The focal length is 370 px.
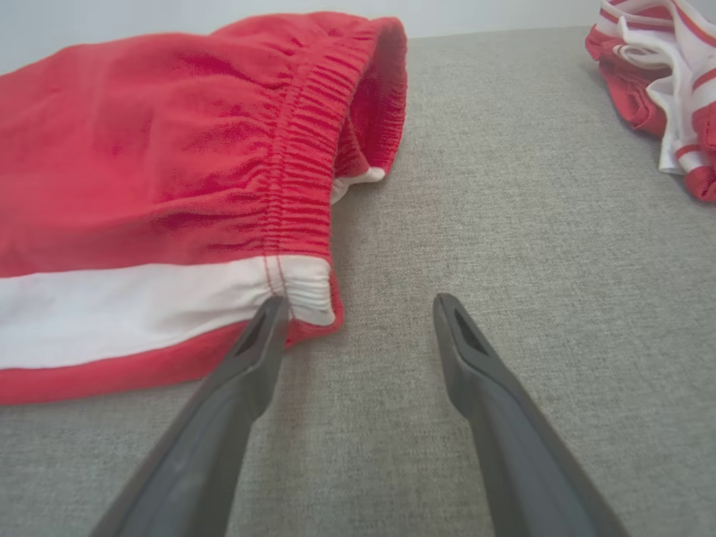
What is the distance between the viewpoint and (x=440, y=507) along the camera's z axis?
3.56 inches

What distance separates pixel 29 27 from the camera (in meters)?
0.52

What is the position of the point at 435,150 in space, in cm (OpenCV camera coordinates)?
(4.0, -6.1, 19.1)

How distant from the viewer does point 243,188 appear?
0.11 meters

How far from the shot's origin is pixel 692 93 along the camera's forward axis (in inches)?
6.12

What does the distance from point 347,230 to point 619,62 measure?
0.21m

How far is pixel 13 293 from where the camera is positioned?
0.422 ft

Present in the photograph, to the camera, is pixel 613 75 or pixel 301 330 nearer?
pixel 301 330

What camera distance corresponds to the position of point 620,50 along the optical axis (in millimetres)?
211

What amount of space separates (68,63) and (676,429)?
0.27 meters

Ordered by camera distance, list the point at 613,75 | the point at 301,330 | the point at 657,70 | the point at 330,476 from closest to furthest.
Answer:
the point at 330,476, the point at 301,330, the point at 657,70, the point at 613,75

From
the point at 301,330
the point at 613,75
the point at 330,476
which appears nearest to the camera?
the point at 330,476

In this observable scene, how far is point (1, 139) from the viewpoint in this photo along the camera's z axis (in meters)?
0.16

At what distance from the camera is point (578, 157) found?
0.18m

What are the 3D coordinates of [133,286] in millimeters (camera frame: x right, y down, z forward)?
(-73, 6, 121)

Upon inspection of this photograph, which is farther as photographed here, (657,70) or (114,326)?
(657,70)

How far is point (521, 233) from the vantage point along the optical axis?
14.8 centimetres

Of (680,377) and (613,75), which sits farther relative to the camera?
(613,75)

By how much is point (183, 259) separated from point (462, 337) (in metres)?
0.09

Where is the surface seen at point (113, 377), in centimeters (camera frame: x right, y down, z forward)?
(-8.0, 3.6, 11.9)

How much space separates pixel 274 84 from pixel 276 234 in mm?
48

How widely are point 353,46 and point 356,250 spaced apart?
0.07 m

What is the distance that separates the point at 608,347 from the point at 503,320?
34 millimetres
